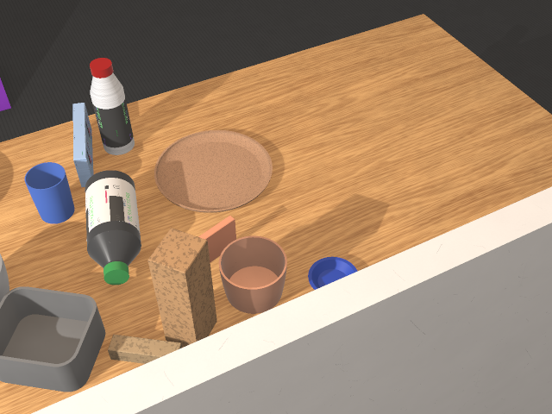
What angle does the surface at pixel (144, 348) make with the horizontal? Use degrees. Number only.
0
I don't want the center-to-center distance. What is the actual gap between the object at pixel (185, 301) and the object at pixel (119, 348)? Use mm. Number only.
6
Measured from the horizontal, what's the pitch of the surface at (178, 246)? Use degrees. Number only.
0
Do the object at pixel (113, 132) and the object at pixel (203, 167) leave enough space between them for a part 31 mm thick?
Yep
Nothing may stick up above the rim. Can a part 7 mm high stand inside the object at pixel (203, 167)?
Yep
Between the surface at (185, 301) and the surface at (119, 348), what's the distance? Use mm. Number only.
114
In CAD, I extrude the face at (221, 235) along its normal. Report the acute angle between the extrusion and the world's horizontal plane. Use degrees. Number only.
1
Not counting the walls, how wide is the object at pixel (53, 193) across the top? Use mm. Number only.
50
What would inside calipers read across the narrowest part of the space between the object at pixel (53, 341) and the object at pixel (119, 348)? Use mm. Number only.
16
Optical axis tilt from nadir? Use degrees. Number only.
43
